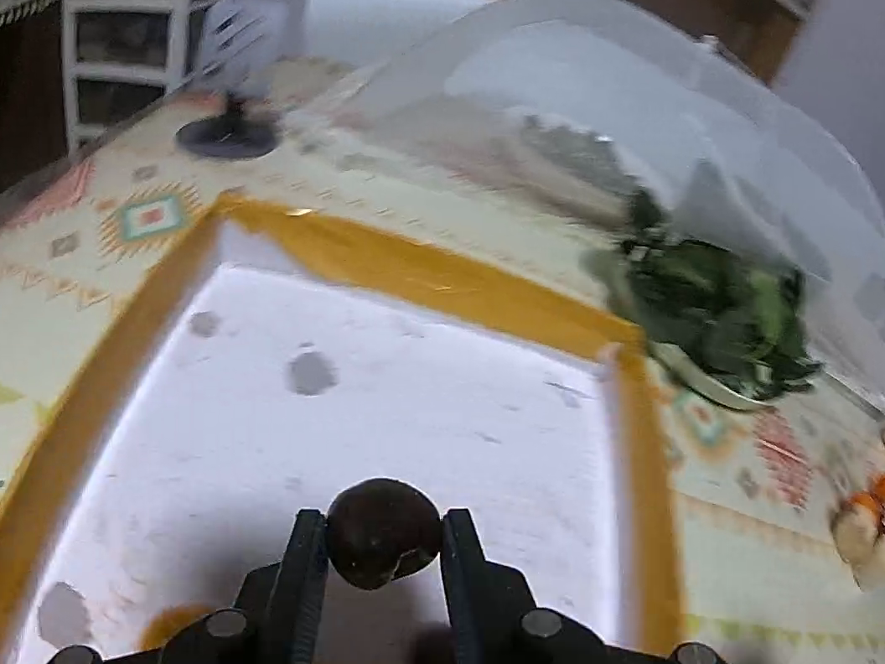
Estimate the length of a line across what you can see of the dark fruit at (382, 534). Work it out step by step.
True size: about 2.3 cm
Endpoints: (361, 482), (400, 577)
Size in the image = sqrt((400 - 361)^2 + (577 - 482)^2) = 103 px
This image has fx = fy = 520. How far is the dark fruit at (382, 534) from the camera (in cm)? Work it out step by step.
Distance = focal length * true size / size in the image = 520 * 2.3 / 103 = 11.6 cm
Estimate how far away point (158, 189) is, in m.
0.294
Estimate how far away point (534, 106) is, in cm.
40.6
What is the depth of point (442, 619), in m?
0.175
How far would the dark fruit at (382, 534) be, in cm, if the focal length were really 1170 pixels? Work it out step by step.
Distance = focal length * true size / size in the image = 1170 * 2.3 / 103 = 26.1 cm
